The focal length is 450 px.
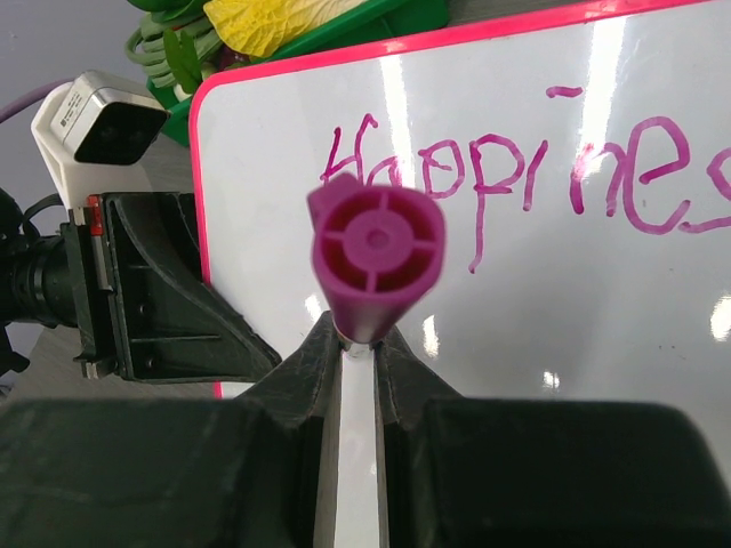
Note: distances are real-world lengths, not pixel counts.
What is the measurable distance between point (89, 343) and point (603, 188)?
0.817 feet

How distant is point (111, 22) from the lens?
61.1 cm

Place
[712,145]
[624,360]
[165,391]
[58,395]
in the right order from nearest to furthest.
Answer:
1. [712,145]
2. [624,360]
3. [165,391]
4. [58,395]

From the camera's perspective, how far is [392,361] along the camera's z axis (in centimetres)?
10.1

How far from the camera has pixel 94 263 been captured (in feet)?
0.772

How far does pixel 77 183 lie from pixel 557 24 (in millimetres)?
231

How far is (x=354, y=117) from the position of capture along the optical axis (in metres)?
0.182

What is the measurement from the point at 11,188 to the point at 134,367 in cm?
49.4

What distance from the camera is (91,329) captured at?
0.763 feet

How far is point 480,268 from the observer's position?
0.166 m

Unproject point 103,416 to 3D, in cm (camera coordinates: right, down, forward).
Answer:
(-2.0, 1.1, 3.4)

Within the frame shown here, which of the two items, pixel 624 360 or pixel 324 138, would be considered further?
pixel 324 138

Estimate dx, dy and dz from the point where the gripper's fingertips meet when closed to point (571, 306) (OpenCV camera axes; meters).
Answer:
(0.072, -0.007, 0.001)

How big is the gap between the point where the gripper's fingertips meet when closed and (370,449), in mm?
95

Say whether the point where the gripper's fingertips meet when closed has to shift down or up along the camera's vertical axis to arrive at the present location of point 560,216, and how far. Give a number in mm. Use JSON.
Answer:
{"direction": "up", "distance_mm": 37}

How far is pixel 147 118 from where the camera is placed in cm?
24.4

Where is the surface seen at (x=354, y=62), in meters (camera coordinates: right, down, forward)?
(-0.005, -0.084, 0.177)

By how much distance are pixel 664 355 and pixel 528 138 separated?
8.1cm

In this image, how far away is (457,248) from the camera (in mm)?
169

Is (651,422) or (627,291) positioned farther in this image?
(627,291)

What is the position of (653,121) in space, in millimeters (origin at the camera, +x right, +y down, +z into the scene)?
(83, -44, 128)

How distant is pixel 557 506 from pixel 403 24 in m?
0.448

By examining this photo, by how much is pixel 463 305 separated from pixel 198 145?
160mm

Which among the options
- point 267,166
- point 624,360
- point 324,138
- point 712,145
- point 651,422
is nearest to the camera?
point 651,422

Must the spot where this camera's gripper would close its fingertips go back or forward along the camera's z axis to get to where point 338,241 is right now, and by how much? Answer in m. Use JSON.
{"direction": "back", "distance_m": 0.094}

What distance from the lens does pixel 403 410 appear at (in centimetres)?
7.3
